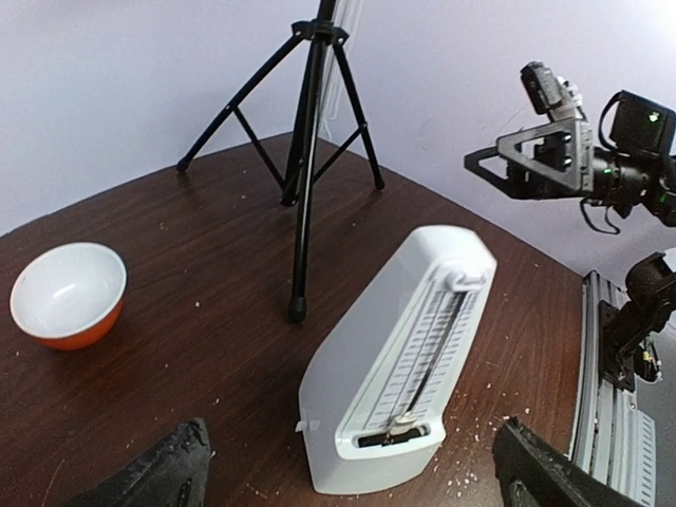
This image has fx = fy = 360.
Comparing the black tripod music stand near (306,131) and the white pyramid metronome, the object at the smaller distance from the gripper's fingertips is the white pyramid metronome.
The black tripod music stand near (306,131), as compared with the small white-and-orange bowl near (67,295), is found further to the right in the image.
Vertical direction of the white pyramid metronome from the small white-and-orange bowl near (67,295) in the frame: down
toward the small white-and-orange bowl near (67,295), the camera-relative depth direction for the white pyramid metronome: farther
